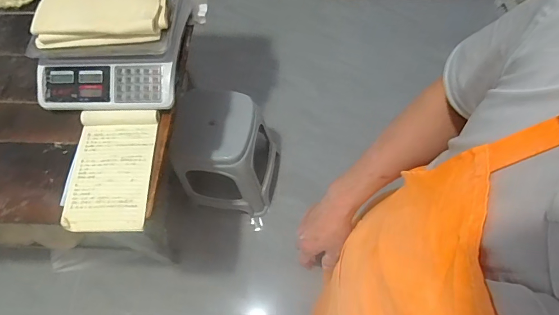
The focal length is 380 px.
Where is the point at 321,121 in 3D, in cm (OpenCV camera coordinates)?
(20.6, -17.9, 186.5)

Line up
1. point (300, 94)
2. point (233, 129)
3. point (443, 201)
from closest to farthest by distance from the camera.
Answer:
1. point (443, 201)
2. point (233, 129)
3. point (300, 94)

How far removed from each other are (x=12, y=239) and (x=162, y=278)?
0.53m

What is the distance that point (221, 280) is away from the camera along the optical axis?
1.49 metres

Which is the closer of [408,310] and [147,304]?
[408,310]

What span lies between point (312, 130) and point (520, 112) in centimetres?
154.2

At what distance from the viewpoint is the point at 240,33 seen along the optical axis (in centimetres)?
214.8

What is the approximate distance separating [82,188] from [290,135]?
1.03m

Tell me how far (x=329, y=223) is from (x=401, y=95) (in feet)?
5.06

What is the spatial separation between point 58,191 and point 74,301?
31.22 inches

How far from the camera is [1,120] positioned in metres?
0.95

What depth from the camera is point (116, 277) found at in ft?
4.88

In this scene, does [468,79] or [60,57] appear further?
[60,57]

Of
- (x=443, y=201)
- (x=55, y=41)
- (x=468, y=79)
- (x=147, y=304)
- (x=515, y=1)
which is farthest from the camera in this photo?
(x=515, y=1)

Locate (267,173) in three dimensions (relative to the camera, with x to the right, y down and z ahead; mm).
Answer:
(-52, 70, 1642)

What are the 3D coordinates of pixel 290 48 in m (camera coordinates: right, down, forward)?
(0.056, -0.555, 1.930)

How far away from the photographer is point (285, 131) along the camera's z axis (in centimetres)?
179.7

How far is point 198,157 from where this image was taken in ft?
4.04

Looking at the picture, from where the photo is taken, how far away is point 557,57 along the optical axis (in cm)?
25.1

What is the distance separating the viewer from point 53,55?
0.89 m

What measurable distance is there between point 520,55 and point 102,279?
158.6cm

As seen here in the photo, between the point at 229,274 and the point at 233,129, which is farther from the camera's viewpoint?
the point at 229,274

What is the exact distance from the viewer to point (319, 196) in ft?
5.60
